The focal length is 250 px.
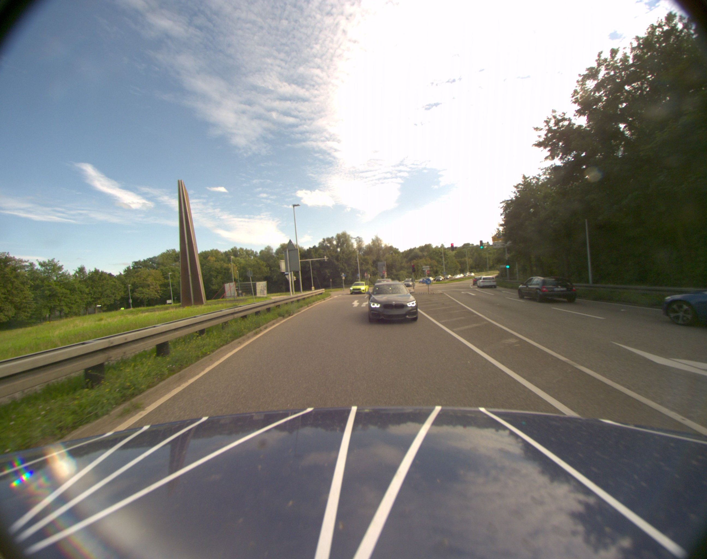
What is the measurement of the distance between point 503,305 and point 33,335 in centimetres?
2547

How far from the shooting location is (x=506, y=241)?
2580 cm

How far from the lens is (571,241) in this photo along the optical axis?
22.9m

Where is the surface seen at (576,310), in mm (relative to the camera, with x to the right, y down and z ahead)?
(9522, 1225, 10669)

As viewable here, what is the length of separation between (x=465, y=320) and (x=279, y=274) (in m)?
65.0

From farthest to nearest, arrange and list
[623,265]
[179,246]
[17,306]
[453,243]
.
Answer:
[17,306], [453,243], [179,246], [623,265]

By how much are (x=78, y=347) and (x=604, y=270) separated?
30750mm

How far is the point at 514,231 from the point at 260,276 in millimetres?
64472

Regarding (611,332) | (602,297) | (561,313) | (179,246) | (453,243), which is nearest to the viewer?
(611,332)

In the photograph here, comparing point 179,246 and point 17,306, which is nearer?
point 179,246

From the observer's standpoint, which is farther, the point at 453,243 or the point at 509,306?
the point at 453,243

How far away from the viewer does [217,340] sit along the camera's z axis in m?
6.56

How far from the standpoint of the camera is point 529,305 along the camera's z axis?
13.2 m

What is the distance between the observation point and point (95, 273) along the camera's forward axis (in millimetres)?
64767

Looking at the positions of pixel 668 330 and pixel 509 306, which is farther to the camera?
pixel 509 306

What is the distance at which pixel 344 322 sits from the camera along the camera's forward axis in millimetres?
9942

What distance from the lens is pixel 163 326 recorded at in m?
10.9

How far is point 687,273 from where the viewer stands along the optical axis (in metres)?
12.8

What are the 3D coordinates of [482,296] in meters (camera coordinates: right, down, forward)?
(9.96, 1.10, 19.44)

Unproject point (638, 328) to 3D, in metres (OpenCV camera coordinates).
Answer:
(8.15, 1.32, 7.12)

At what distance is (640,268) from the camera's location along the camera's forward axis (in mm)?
15642

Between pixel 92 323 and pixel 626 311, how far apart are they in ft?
94.7

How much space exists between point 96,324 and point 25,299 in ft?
182
